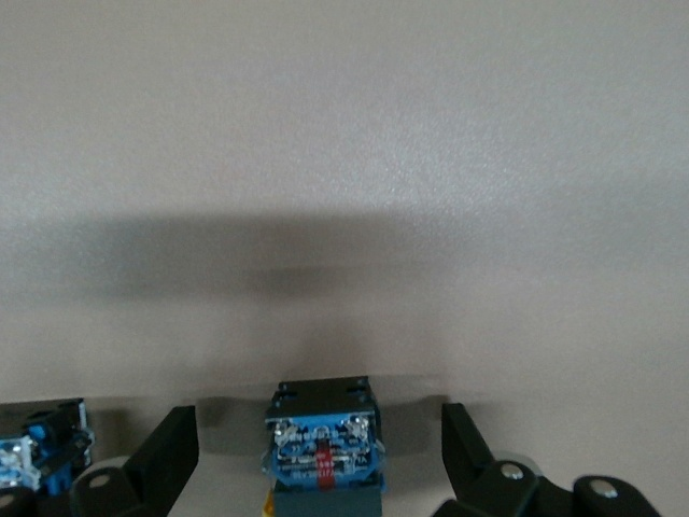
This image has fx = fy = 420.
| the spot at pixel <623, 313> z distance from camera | 14.9 centimeters |
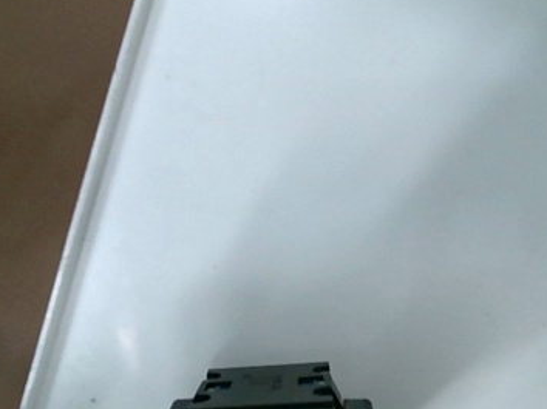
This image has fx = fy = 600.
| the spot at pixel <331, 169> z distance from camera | 23.8 centimeters |
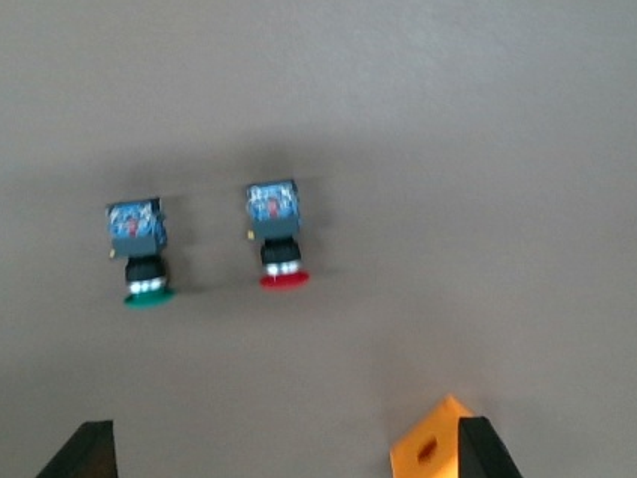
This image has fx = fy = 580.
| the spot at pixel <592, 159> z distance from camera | 43.2 centimeters |
